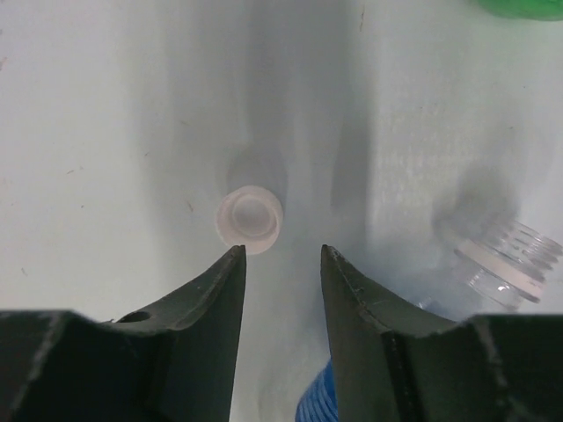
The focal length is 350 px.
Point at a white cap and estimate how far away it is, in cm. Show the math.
Position in the image: (251, 213)
Endpoints: (220, 206), (279, 230)
Span in the image = √((279 − 220)² + (230 − 206)²) = 64 px
Actual span ≈ 3.2 cm
Depth = focal length × actual span ÷ span in the image = 350 × 3.2 ÷ 64 = 17.5 cm
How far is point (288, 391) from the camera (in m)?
0.200
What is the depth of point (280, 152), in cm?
16.0
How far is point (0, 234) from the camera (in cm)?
20.5
